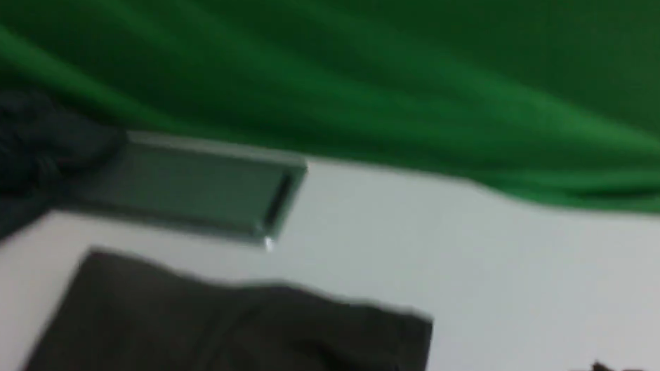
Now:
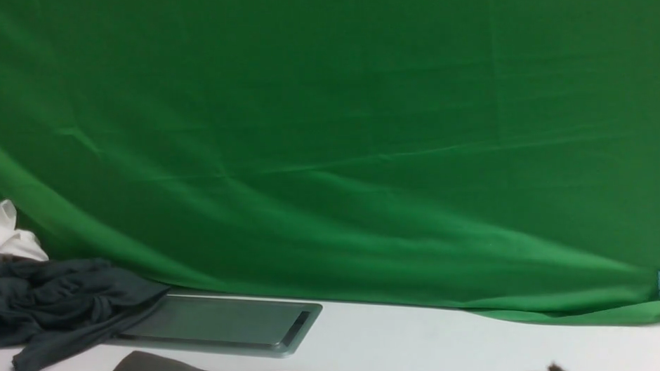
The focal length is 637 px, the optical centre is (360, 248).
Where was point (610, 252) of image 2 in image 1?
[659, 135]
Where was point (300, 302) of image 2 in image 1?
[280, 160]
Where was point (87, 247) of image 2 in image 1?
[19, 76]
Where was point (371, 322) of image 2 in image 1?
[365, 195]
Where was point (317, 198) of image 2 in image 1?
[299, 43]
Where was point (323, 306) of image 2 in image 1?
[308, 167]
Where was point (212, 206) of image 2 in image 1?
[166, 40]
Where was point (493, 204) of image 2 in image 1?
[526, 70]
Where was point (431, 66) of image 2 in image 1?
out of view
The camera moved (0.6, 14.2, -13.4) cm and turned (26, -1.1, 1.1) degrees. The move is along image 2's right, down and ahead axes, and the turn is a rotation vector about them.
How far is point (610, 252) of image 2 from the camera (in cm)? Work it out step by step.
In image 1: (659, 135)
Lens distortion: small
Without the rotation = (659, 135) rotated by (-26, 1.1, -1.1) degrees = (682, 424)
Shift in y = 424 − 252 = 172 px
Pixels from centre = 424 − 248 = 176 px
Depth = (focal length × move down − pixels from centre × move ahead) / shift = (637 × 14.2 − 176 × (-13.4)) / 172 = (9045.4 − (-2358.4)) / 172 = 11403.8 / 172 = 66.3 cm
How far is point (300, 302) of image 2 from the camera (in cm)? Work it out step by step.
In image 1: (280, 160)
Lens distortion: small
Without the rotation = (280, 160) rotated by (-26, 1.1, -1.1) degrees = (291, 458)
Shift in y = 458 − 302 = 156 px
Pixels from centre = 458 − 248 = 210 px
Depth = (focal length × move down − pixels from centre × move ahead) / shift = (637 × 14.2 − 210 × (-13.4)) / 156 = (9045.4 − (-2814)) / 156 = 11859.4 / 156 = 76.0 cm
